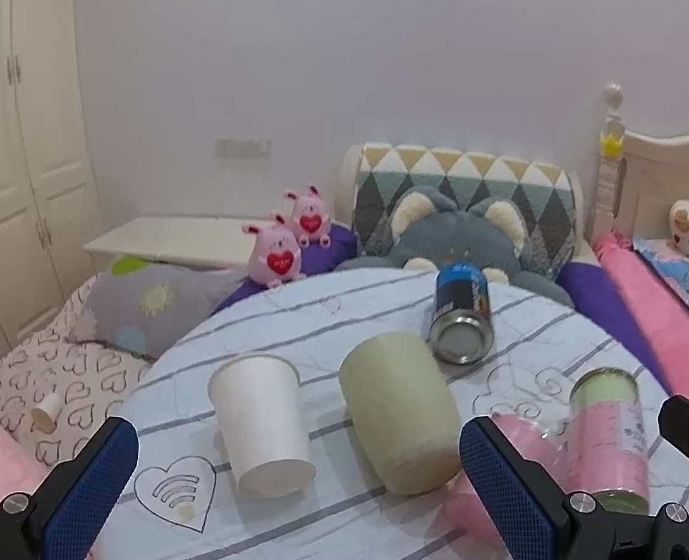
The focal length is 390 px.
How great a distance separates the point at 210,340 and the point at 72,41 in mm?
2052

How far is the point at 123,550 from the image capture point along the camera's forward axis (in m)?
0.183

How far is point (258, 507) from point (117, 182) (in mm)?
1953

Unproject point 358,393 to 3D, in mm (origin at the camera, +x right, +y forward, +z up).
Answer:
(11, 277, -82)

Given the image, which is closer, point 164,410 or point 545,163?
point 164,410

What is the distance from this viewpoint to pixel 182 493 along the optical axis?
0.765ft

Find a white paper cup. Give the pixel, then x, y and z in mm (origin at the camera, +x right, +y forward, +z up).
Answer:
[262, 426], at (-52, 236, -95)

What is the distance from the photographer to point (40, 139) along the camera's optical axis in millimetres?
1365

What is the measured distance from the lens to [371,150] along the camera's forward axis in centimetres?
120.9

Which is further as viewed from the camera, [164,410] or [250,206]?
[250,206]

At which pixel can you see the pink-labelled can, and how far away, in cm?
(609, 436), 20.6 cm

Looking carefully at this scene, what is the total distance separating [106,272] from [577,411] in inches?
56.33

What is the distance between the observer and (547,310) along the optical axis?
1.540ft

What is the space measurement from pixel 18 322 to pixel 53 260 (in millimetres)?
369

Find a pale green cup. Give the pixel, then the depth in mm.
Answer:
[397,420], 243 mm

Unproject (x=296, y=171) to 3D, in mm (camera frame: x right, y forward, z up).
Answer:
(-175, 1427, 410)

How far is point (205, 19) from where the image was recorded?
48.17 inches

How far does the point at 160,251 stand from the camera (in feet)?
4.235

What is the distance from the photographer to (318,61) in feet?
3.970

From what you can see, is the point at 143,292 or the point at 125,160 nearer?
the point at 143,292

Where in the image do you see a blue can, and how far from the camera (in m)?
(460, 313), 0.364 m
